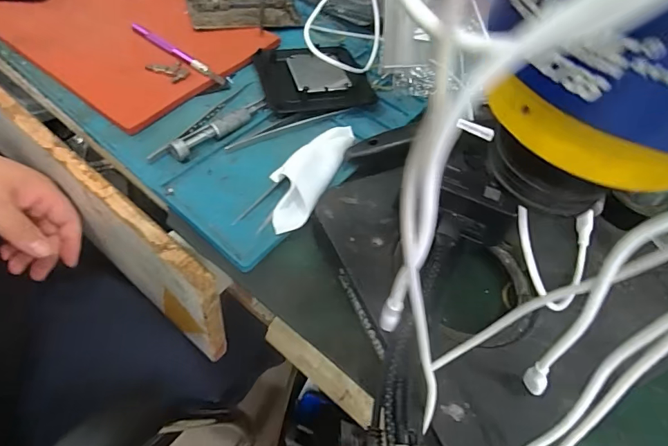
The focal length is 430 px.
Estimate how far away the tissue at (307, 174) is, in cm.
34.6
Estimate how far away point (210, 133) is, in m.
0.363
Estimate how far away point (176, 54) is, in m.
0.425
